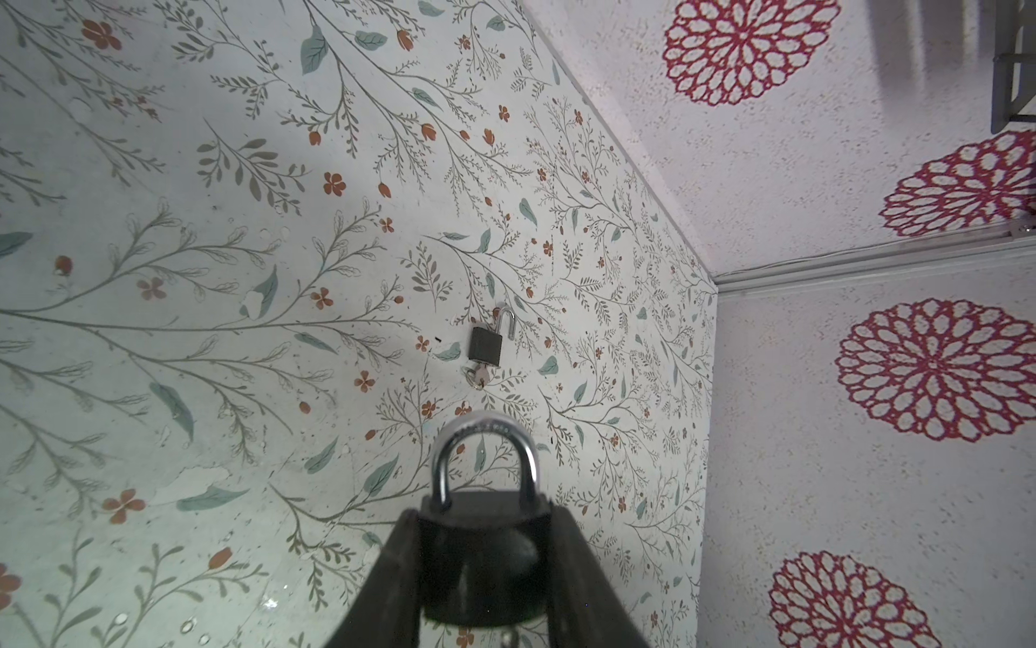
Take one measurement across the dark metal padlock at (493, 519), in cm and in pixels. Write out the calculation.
True span ≈ 3.2 cm
Endpoints: (418, 519), (550, 519)
Apparent span = 550 − 418 = 132 px
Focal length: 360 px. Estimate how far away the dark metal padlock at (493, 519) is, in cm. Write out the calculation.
Depth = focal length × true span / apparent span = 360 × 3.2 / 132 = 8.7 cm
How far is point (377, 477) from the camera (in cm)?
26.4
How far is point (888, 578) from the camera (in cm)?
48.9
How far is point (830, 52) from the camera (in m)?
0.423
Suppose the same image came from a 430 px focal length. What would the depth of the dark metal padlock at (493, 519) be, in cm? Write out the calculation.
Depth = focal length × true span / apparent span = 430 × 3.2 / 132 = 10.4 cm
